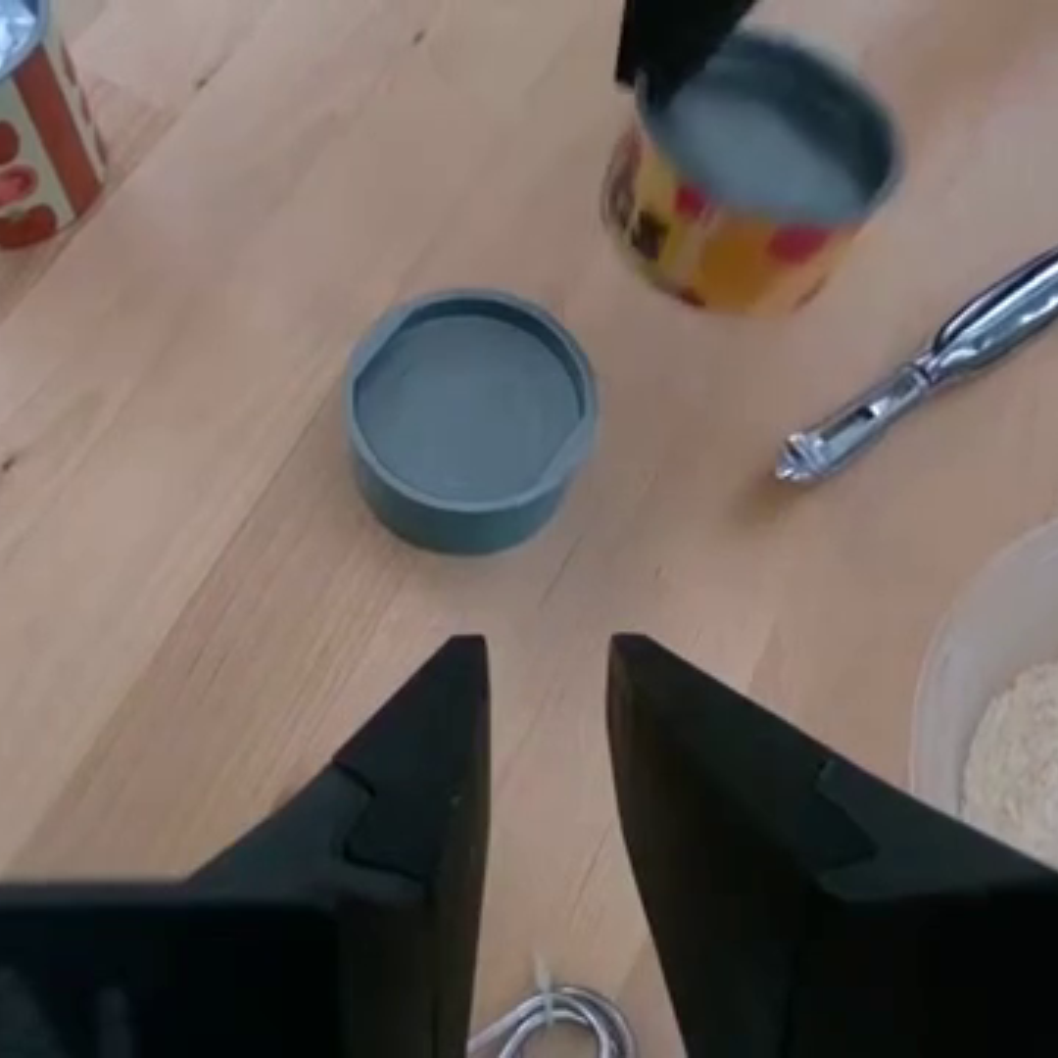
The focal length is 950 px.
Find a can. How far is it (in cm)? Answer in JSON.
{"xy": [753, 166], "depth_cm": 21.8}
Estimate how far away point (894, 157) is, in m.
0.22
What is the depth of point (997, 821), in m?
0.23
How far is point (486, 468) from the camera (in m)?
0.24
